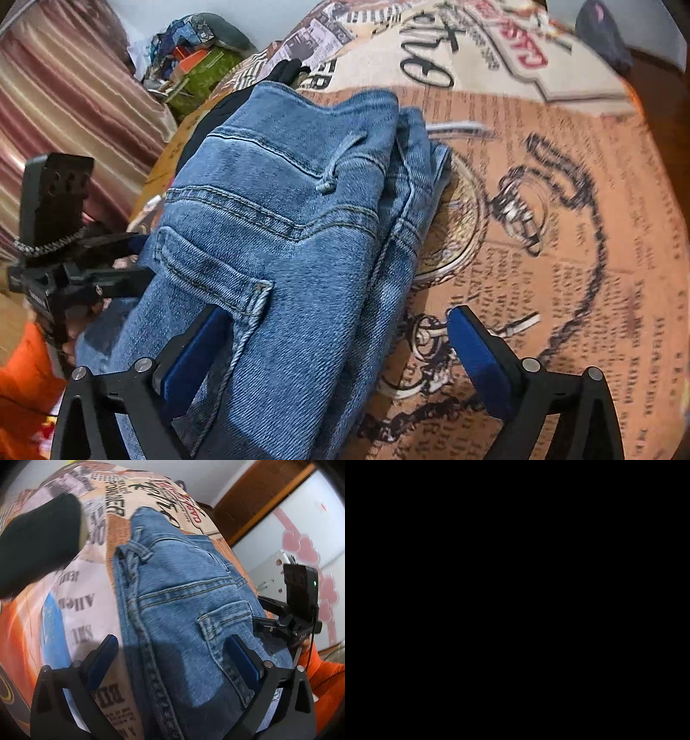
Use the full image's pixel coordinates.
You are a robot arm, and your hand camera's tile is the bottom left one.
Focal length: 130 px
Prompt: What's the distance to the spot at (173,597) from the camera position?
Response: 11.7 centimeters

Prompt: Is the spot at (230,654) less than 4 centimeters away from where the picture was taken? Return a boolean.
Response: False

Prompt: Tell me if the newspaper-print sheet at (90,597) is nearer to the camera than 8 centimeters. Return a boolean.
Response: False

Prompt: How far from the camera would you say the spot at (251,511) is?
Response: 131.0 centimeters

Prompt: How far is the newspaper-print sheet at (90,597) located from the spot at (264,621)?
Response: 20.8 centimeters

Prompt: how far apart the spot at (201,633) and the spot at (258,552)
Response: 135.7 centimeters

